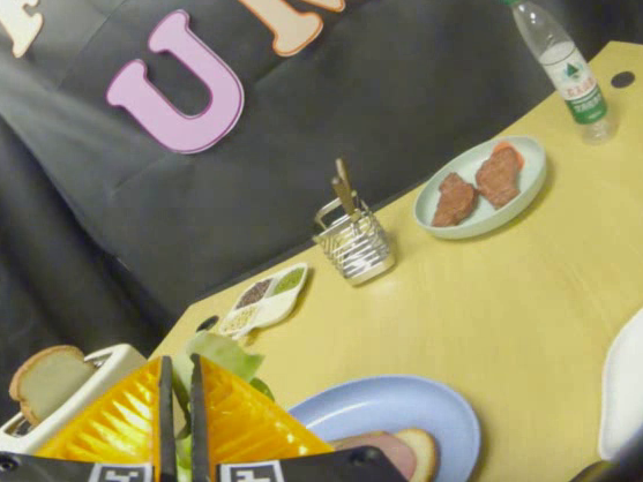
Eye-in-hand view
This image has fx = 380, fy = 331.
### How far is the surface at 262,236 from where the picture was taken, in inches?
Around 37.2 inches.

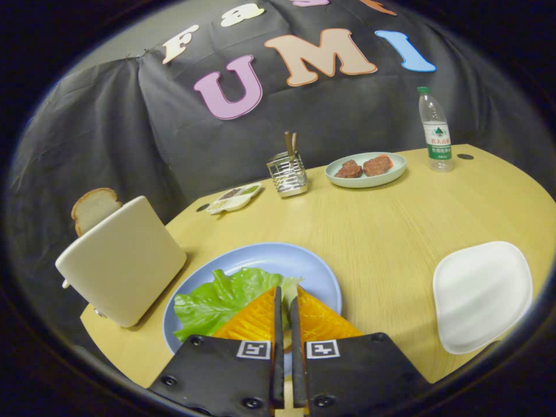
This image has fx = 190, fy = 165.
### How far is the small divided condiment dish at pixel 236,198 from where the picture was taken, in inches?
Around 23.6 inches.

